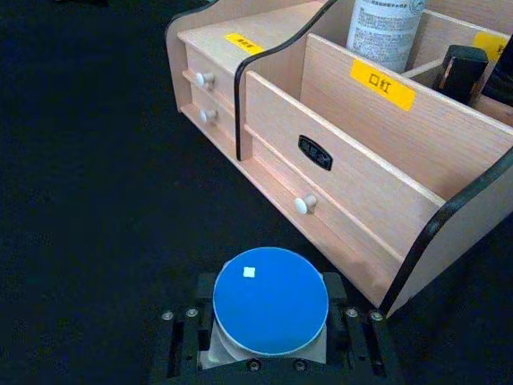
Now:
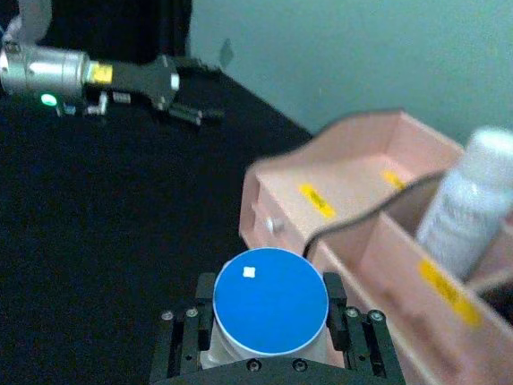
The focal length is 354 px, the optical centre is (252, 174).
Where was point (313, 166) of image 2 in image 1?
[239, 19]
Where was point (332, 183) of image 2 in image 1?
[260, 29]
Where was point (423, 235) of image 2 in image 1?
[351, 42]
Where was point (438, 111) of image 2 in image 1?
out of view
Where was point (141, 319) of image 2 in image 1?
[87, 201]
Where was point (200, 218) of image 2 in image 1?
[136, 105]
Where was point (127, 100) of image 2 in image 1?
out of view
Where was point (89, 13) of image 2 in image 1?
out of view
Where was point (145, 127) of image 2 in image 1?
[59, 37]
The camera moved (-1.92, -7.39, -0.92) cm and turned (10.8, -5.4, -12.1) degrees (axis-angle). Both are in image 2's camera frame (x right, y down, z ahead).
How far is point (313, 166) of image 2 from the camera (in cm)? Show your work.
In image 1: (239, 19)
Lens distortion: small
With the camera's turn undone = (239, 19) rotated by (-10.8, 5.4, 12.1) degrees = (296, 96)
Disparity in y = 96 - 166 = -70 px
Pixels from centre = 96 - 174 = -78 px
Depth = (focal length × move down - pixels from centre × move ahead) / disparity = (354 × (-7.39) - (-78) × (-0.92)) / (-70) = (-2616.06 - 71.76) / (-70) = -2687.82 / (-70) = 38.4 cm
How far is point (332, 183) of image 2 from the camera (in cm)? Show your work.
In image 1: (260, 29)
Lens distortion: small
With the camera's turn undone = (260, 29) rotated by (-10.8, 5.4, 12.1) degrees = (314, 109)
Disparity in y = 109 - 183 = -74 px
Pixels from centre = 109 - 174 = -65 px
Depth = (focal length × move down - pixels from centre × move ahead) / disparity = (354 × (-7.39) - (-65) × (-0.92)) / (-74) = (-2616.06 - 59.8) / (-74) = -2675.86 / (-74) = 36.2 cm
